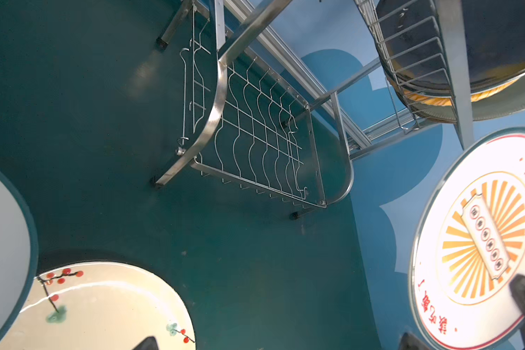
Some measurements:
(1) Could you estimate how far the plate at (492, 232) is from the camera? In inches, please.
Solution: About 8.1 inches.
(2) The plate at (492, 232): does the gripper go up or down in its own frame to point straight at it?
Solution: Down.
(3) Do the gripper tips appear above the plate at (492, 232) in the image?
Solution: No.
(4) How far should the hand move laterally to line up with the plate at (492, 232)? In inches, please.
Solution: 7.5 inches to the right.
